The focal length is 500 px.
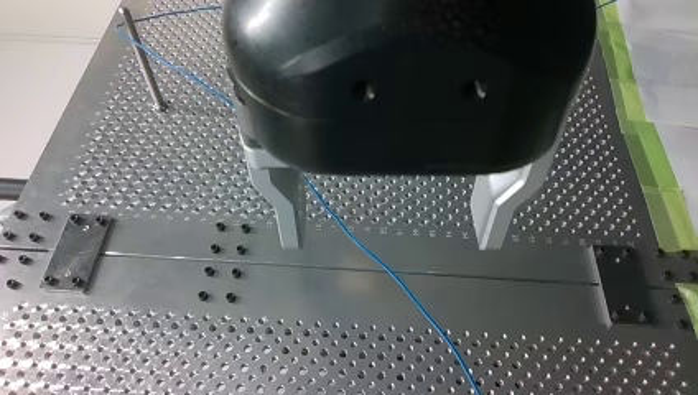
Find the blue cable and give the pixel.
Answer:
(362, 247)

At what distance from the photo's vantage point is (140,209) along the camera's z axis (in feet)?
2.011

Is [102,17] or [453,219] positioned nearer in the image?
[453,219]

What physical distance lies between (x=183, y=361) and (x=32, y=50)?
172.2 centimetres

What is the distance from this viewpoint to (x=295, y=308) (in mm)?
548

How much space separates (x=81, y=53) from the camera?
5.699ft

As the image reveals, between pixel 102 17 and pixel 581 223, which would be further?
pixel 102 17

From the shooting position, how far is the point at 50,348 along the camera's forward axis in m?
0.516

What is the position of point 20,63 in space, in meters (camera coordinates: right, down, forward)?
(-1.146, -0.514, 1.714)

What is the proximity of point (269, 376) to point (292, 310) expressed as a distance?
0.073 meters

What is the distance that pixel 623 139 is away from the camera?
0.701 m

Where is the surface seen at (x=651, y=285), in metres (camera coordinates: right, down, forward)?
(0.340, 0.083, 0.576)

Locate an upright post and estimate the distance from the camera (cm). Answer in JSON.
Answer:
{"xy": [140, 56], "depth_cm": 63.4}

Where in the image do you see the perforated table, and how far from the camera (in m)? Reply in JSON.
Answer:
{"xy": [163, 165], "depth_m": 0.652}

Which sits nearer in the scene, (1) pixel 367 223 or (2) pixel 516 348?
(2) pixel 516 348

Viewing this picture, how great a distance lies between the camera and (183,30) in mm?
806

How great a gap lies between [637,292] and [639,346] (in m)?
0.064

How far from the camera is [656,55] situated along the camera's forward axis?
0.816 metres

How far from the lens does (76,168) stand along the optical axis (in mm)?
645

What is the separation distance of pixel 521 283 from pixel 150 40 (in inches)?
25.91
